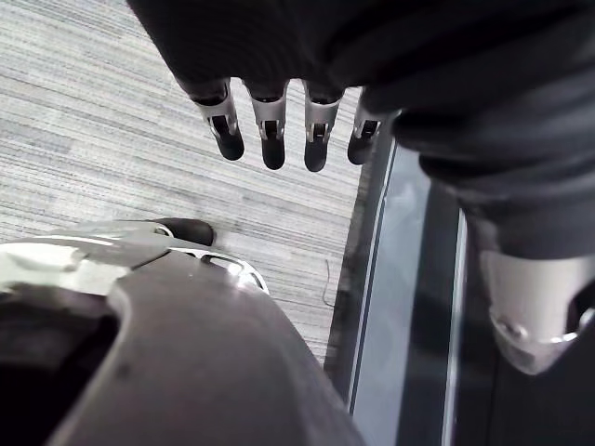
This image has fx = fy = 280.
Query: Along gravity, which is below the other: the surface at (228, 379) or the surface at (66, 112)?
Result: the surface at (66, 112)
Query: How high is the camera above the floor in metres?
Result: 0.602 m
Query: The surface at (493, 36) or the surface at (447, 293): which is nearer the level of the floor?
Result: the surface at (447, 293)
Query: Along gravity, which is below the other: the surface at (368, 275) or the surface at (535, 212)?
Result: the surface at (368, 275)
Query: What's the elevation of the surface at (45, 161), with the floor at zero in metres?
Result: 0.000 m
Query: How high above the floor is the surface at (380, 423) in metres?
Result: 0.149 m
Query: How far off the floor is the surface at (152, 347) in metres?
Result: 0.511 m
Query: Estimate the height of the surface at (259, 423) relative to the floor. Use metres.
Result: 0.535 m
